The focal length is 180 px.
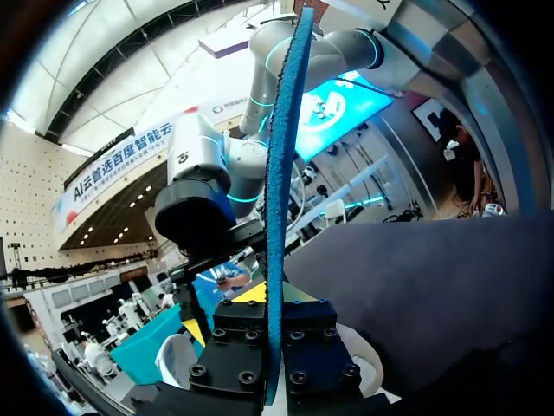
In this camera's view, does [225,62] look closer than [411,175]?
No

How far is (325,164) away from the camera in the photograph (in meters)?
4.676

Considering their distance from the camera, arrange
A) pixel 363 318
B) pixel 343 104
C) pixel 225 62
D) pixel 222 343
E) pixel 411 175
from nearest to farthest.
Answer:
pixel 222 343
pixel 363 318
pixel 343 104
pixel 411 175
pixel 225 62

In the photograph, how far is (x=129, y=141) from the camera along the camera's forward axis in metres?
5.260

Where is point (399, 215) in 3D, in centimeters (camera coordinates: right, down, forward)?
(169.3, 4.0, 208.3)

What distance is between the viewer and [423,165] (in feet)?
4.097

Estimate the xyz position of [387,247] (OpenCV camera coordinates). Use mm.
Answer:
(249, 78, 347)

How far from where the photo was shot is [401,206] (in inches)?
92.52

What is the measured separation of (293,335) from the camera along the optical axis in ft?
0.205

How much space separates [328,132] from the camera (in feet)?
4.374

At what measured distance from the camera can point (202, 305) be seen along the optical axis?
1.842 feet

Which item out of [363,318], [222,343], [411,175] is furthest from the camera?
[411,175]

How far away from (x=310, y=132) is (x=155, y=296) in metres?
5.978

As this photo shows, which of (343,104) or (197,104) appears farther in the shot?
(197,104)

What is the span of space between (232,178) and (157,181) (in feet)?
25.779

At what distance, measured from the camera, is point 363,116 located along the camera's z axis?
1.238 metres

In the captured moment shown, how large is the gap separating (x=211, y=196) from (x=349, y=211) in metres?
4.409

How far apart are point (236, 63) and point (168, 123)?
11.726 ft

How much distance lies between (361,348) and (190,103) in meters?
7.865

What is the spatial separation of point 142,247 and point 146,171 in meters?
3.370

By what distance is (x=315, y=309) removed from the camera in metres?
0.076

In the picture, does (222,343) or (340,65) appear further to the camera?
(340,65)

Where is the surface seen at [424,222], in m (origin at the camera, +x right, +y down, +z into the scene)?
(0.324, 0.021, 0.300)
